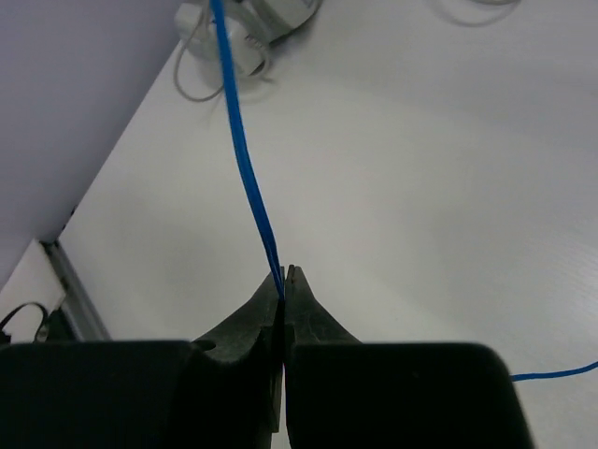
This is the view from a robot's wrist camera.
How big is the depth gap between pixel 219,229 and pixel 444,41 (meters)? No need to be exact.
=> 0.08 m
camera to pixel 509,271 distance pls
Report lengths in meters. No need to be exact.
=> 0.24 m
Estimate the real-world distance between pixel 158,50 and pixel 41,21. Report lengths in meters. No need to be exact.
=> 0.16 m
